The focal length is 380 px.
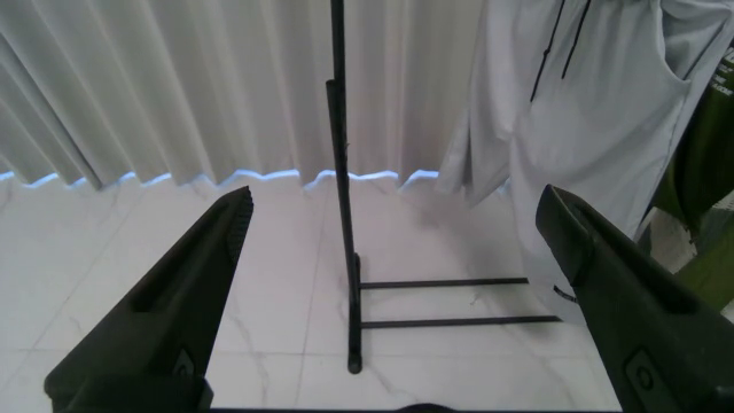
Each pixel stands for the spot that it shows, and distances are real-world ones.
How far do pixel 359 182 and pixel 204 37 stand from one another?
81.3 centimetres

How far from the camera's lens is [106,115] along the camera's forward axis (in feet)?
4.658

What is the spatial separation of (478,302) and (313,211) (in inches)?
28.77

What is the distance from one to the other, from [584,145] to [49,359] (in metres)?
1.488

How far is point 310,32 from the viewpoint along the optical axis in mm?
1229

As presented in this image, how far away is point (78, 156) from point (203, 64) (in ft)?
2.338

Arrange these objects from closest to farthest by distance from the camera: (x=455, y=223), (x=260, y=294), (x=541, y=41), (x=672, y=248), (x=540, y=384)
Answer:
(x=541, y=41) → (x=672, y=248) → (x=540, y=384) → (x=260, y=294) → (x=455, y=223)

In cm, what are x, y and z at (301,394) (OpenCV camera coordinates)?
(-17.8, 50.7, 100.9)

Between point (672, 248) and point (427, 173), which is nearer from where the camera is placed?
point (672, 248)

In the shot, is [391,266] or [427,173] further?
[427,173]

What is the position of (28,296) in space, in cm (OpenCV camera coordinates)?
(-114.1, 29.8, 123.4)

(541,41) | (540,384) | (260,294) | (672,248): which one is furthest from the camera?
(260,294)

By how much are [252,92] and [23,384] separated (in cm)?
113.6

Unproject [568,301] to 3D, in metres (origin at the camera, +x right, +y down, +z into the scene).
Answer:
(0.469, 0.216, 0.861)

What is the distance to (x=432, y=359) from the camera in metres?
1.075

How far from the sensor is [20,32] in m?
1.194

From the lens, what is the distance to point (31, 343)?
111.1 cm

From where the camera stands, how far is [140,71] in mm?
1307

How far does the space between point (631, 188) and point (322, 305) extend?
903 mm

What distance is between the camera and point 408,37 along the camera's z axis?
122.1 centimetres

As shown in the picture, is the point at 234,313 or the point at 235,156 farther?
the point at 235,156

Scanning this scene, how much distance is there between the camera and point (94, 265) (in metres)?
1.330

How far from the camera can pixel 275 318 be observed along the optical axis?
117.9 centimetres
